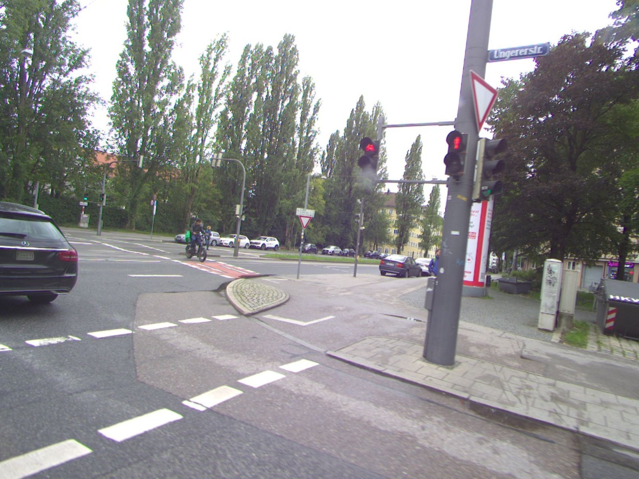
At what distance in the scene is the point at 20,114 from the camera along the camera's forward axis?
32.0 m

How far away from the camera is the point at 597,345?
7827 mm

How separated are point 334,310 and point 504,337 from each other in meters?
3.60

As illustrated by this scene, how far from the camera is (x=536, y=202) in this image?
17.3 m

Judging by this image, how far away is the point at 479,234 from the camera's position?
14652 mm

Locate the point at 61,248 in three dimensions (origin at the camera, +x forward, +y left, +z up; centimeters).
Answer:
(561, 350, -12)

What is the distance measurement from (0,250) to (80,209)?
130 ft

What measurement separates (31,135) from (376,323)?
36.9 m

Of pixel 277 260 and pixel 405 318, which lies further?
pixel 277 260

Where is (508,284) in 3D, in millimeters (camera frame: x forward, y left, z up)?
(18868, -9326, -2140)

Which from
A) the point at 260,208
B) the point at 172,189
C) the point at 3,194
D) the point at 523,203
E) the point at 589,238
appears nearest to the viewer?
the point at 523,203

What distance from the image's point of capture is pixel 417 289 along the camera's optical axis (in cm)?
1590

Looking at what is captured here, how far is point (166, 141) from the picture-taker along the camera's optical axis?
41.1 meters

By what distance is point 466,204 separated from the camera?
5569 mm

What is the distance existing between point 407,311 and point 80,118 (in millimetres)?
33883

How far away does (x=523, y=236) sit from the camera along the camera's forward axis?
20077 millimetres

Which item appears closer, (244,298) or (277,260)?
(244,298)

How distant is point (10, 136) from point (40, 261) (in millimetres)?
36708

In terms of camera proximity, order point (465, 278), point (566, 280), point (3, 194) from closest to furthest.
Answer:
point (465, 278)
point (566, 280)
point (3, 194)

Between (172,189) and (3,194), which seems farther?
(172,189)

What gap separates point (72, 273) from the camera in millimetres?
5688

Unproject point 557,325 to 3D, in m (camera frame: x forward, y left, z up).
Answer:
(9.37, -5.90, -2.05)

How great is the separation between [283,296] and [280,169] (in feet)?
153
